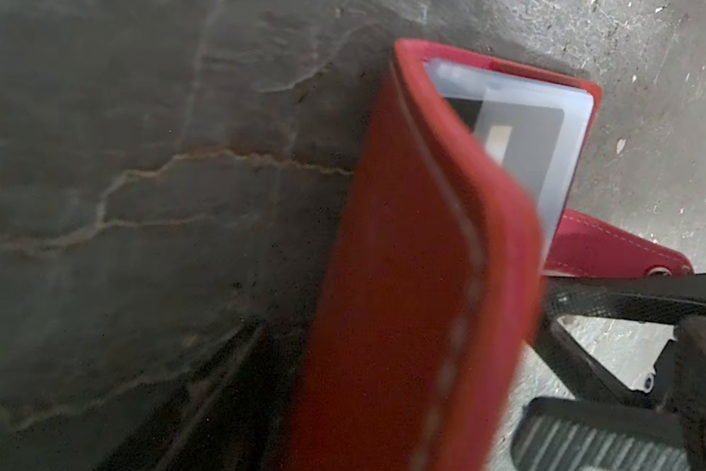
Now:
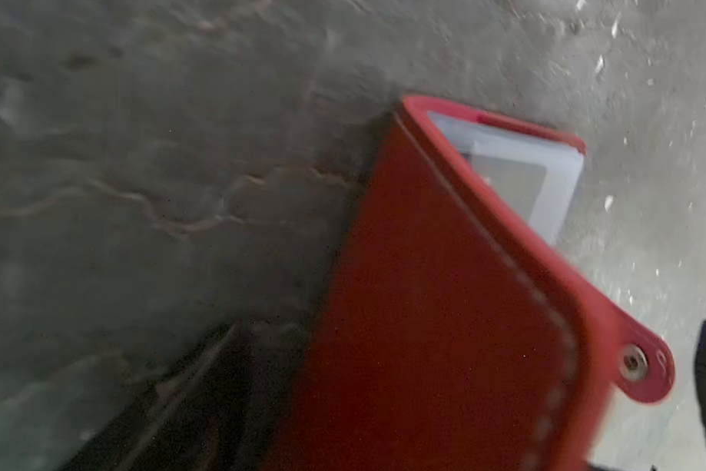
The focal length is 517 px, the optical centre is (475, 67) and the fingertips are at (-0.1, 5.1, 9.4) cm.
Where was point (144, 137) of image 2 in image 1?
out of view
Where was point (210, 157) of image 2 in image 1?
[66, 152]
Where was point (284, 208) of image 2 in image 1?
[195, 202]
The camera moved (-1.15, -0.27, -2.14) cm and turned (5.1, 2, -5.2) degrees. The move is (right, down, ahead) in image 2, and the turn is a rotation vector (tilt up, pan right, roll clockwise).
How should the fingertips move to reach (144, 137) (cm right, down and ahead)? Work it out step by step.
Same point in image 1: out of view, so can't triangulate
Depth by eye ≈ 7.4 cm
Right of the camera = (x - centre x) × depth / focal length = (144 - 475) × 7.4 / 517 = -4.7 cm
Down from the camera = (y - centre y) × depth / focal length = (137 - 67) × 7.4 / 517 = 1.0 cm
From the fingertips = (right, down, depth) - fingertips = (-4.7, 1.0, 7.4) - (-0.1, 5.1, 9.4) = (-4.6, -4.1, -2.0) cm
If I closed now, would that point be between the fingertips? no
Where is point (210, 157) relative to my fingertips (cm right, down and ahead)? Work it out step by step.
Same point in image 1: (66, 152)
Lens distortion: small
With the camera's turn undone = (66, 152) rotated by (-5.1, -2, 5.2) degrees = (20, 163)
Shift in x = 20 - 210 = -190 px
Pixels from centre = 20 - 475 = -455 px
Depth = (focal length × move right - pixels from centre × move ahead) / shift = (517 × (-1.15) - (-455) × (-2.14)) / (-190) = (-594.55 - 973.7) / (-190) = -1568.25 / (-190) = 8.3 cm
Right of the camera ≈ -4.3 cm
Down from the camera ≈ 1.3 cm
From the fingertips = (right, down, depth) - fingertips = (-4.3, 1.3, 8.3) - (-0.1, 5.1, 9.4) = (-4.2, -3.8, -1.1) cm
If I closed now, would that point be between the fingertips? no
